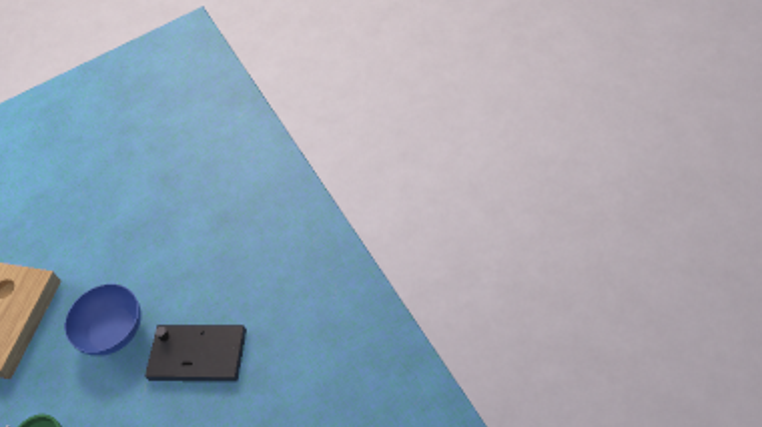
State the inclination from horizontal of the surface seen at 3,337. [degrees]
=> 1 degree.
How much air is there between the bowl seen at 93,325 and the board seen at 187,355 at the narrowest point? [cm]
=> 2.0 cm.
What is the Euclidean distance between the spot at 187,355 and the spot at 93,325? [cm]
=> 14.1 cm.
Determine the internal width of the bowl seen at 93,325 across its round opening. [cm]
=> 9.0 cm.
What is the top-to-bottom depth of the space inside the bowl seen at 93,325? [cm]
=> 3.0 cm.
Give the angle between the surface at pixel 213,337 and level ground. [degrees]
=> 0 degrees.
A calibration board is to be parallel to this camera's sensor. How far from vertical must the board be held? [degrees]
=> 53 degrees.
